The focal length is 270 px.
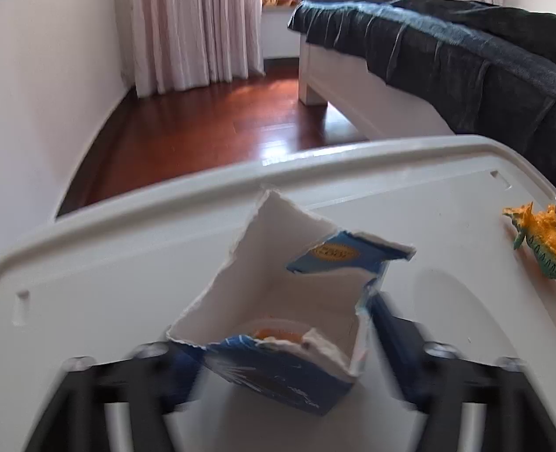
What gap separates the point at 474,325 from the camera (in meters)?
0.120

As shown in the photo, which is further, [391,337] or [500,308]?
[500,308]

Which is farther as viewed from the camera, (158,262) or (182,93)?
(182,93)

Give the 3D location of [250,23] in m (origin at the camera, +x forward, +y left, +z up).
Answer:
(1.279, 0.188, 1.208)

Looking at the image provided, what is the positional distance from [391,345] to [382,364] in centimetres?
5.1

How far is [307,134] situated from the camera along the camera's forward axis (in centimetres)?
99.4

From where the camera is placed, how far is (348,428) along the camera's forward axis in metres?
0.094

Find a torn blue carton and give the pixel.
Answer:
(291, 311)

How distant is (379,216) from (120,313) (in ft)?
0.591

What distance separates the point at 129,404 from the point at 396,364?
78mm

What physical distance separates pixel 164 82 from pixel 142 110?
0.831ft

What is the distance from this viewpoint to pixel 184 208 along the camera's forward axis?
18.9 centimetres

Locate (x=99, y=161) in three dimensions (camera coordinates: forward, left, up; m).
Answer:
(0.929, 0.749, 0.269)

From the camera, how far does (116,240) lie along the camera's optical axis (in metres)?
0.172

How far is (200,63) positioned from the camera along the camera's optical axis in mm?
1343

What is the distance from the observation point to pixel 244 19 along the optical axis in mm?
1235

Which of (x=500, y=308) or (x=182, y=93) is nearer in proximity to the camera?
(x=500, y=308)

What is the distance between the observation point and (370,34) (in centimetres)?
49.7
